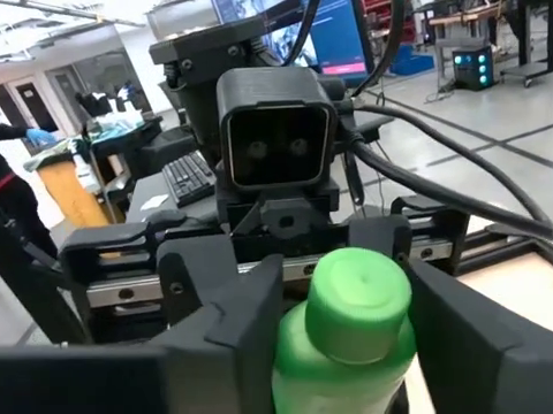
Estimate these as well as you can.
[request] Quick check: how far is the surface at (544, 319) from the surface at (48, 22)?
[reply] 6.21 metres
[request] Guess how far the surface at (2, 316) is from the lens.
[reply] 2.93 metres
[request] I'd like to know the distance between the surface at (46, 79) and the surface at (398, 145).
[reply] 4.64 metres
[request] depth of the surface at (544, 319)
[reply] 0.46 metres
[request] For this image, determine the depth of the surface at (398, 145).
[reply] 3.77 metres
